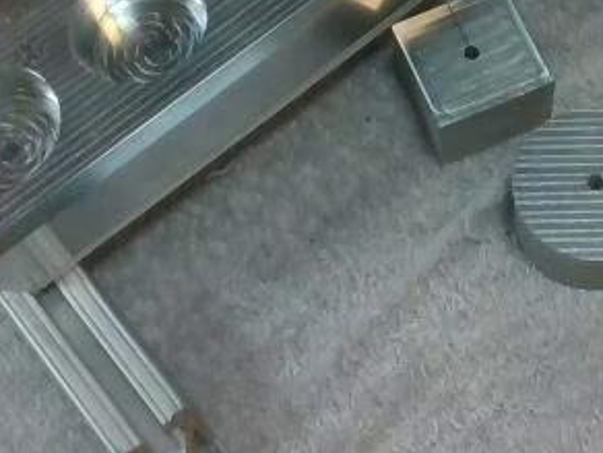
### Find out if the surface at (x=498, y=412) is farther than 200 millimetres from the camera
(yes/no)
yes

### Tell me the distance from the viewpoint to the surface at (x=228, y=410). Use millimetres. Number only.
389

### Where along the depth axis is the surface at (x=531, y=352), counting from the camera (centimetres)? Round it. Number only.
38

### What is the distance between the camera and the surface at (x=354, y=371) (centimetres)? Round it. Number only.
39

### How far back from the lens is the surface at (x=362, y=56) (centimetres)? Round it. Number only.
43

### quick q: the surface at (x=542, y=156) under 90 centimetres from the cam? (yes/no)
yes

